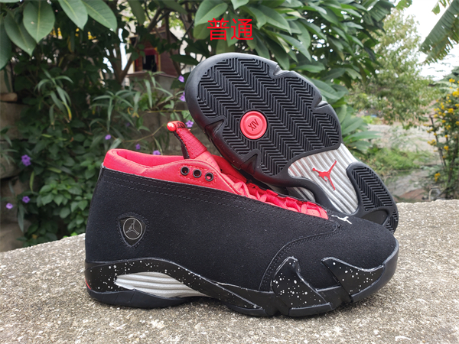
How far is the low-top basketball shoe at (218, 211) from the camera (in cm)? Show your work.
Edge pixels: (87, 221), (398, 243)
Real size across the line of sight ≈ 27.8 cm
Size in the image = √((398 - 87)² + (243 - 221)²) = 312 px
Focal length ≈ 340 px
Depth = focal length · real size / size in the image = 340 · 27.8 / 312 = 30.3 cm
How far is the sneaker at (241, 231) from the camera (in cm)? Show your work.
Edge pixels: (87, 221), (398, 244)
Real size across the line of sight ≈ 27.9 cm
Size in the image = √((398 - 87)² + (244 - 221)²) = 312 px
Depth = focal length · real size / size in the image = 340 · 27.9 / 312 = 30.4 cm
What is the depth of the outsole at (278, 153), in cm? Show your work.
Edge pixels: (184, 86), (397, 208)
Real size across the line of sight ≈ 28.0 cm
Size in the image = √((397 - 184)² + (208 - 86)²) = 245 px
Depth = focal length · real size / size in the image = 340 · 28.0 / 245 = 38.9 cm
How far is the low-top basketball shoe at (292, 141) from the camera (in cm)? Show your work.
Edge pixels: (185, 83), (398, 213)
Real size across the line of sight ≈ 28.6 cm
Size in the image = √((398 - 185)² + (213 - 83)²) = 250 px
Depth = focal length · real size / size in the image = 340 · 28.6 / 250 = 38.9 cm
